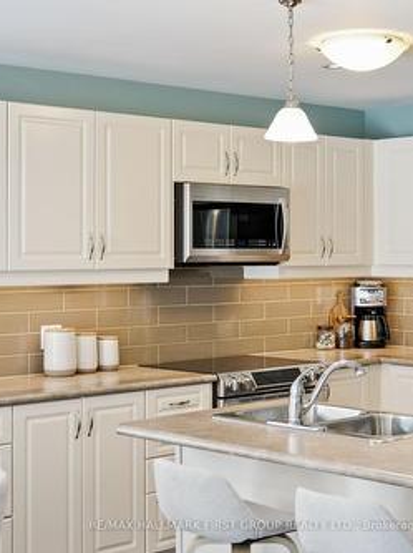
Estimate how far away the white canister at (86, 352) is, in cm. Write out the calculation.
Endpoints: (87, 332), (87, 372)
Actual span ≈ 20.0 cm
Span in pixels = 372 - 332 = 40 px
Focal length ≈ 1060 px
Distance = focal length * actual span / span in pixels = 1060 * 20.0 / 40 = 530.0 cm
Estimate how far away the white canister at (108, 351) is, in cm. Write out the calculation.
Endpoints: (108, 335), (109, 370)
Actual span ≈ 18.0 cm
Span in pixels = sqrt((109 - 108)^2 + (370 - 335)^2) = 35 px
Distance = focal length * actual span / span in pixels = 1060 * 18.0 / 35 = 545.1 cm
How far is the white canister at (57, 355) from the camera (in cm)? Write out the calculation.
Endpoints: (59, 328), (59, 376)
Actual span ≈ 22.9 cm
Span in pixels = 376 - 328 = 48 px
Distance = focal length * actual span / span in pixels = 1060 * 22.9 / 48 = 505.7 cm
